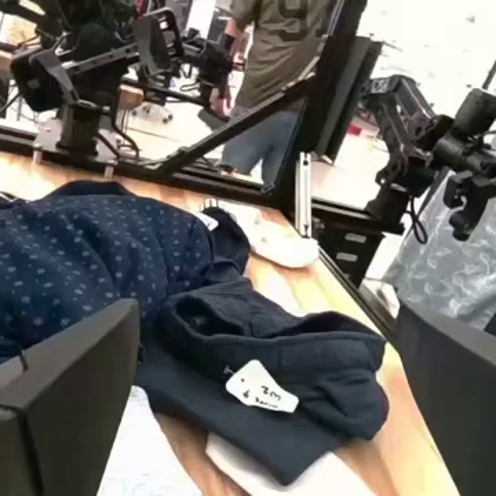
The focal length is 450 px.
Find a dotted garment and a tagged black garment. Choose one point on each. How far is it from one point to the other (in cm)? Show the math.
Dotted garment: at (48, 262), depth ≈ 31.8 cm
Tagged black garment: at (267, 372), depth ≈ 34.5 cm
Offset in the image plane ≈ 18.0 cm
Depth offset = 34.5 - 31.8 = 2.7 cm
Distance = sqrt(offset in the image plane^2 + depth offset^2) = sqrt(18.0^2 + 2.7^2) = 18.2 cm
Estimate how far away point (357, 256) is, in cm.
96.7
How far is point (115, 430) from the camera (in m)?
0.092
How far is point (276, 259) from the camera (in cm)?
63.2
